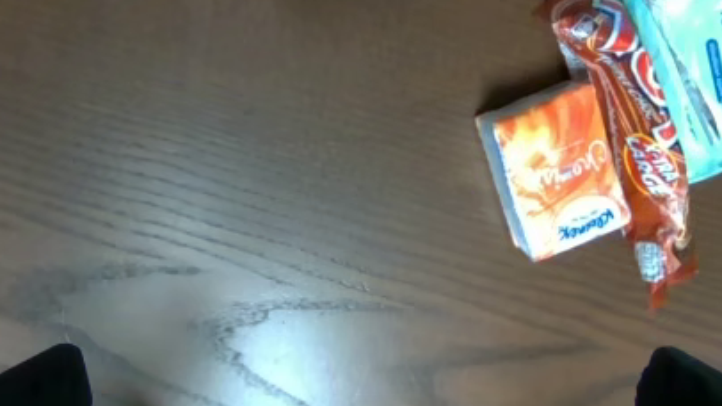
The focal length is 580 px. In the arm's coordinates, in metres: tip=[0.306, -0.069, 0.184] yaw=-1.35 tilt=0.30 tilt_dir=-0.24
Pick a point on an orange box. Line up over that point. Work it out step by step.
Orange box: pixel (545, 138)
Spot straight below the gripper: (307, 168)
Gap right in the picture ≈ 0.106 m
Gap up in the picture ≈ 0.018 m
Picture right, in the arm's axes = (cos(yaw), sin(yaw)) = (cos(-1.35), sin(-1.35)) = (0.219, -0.976)
Picture up, in the arm's axes = (-sin(yaw), cos(yaw)) = (0.976, 0.219)
Move = gap right × picture right + gap up × picture up = 0.106 × (0.219, -0.976) + 0.018 × (0.976, 0.219) = (0.041, -0.100) m
Target = tip + move = (0.306, -0.069) + (0.041, -0.100) = (0.347, -0.169) m
Distance to move = √(0.041² + (-0.100)²) = 0.108 m
Lined up before the move (within 0.02 m)? 0.108 ≥ 0.02, so no
